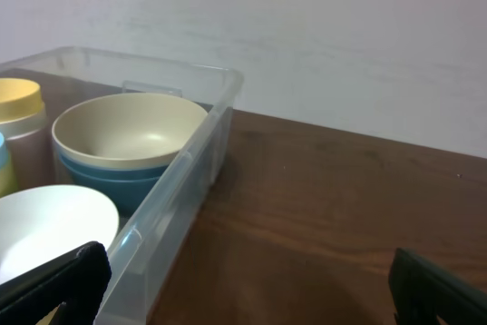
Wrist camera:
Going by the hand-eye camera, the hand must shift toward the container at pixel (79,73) up.
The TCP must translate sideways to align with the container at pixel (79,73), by 242 mm left.
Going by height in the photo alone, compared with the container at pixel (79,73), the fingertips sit lower.
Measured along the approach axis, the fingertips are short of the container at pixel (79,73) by 364 mm.
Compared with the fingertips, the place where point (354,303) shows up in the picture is lower.
